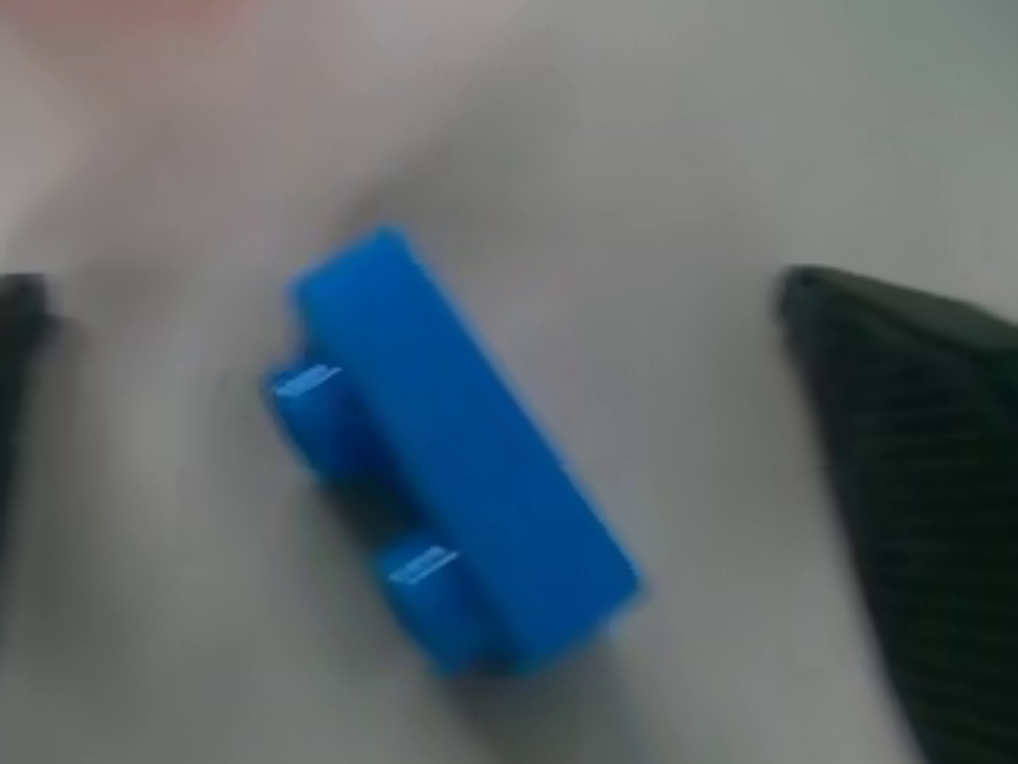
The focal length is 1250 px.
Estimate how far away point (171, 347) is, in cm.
10.3
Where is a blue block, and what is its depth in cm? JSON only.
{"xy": [507, 573], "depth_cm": 8.4}
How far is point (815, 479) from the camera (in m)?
0.098
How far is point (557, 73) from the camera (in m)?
0.113
